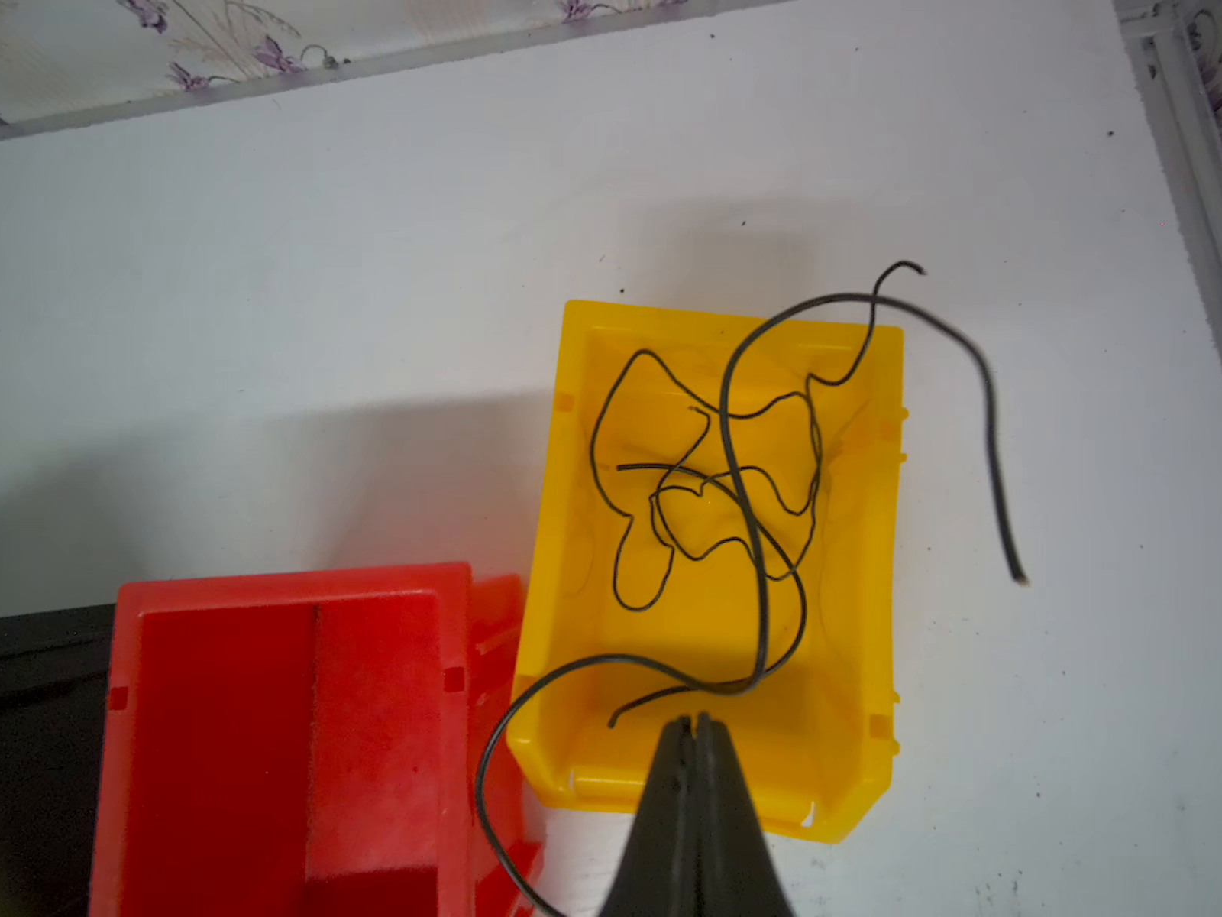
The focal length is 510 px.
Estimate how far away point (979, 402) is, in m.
0.254
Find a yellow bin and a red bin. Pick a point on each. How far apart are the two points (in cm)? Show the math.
Yellow bin: pixel (861, 636), depth ≈ 16.9 cm
Red bin: pixel (279, 714), depth ≈ 21.8 cm
Difference across the image ≈ 23.5 cm
Depth difference = 21.8 - 16.9 = 4.9 cm
Total distance = √(difference across the image² + depth difference²) = √(23.5² + 4.9²) = 24.0 cm
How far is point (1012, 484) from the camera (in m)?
0.249
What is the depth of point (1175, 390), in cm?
25.3
